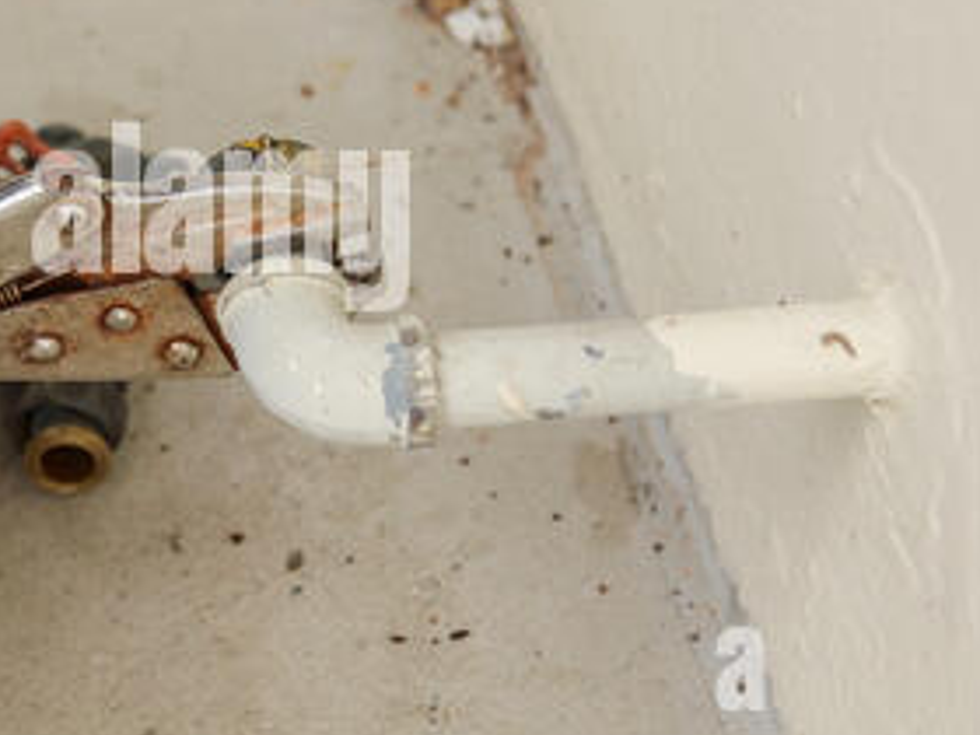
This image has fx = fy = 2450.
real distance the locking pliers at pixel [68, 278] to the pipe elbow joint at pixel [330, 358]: 0.092 meters
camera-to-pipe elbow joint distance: 0.630 meters
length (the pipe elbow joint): 0.064 meters
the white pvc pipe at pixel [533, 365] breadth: 0.022 meters
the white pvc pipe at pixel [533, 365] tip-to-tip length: 0.170 meters
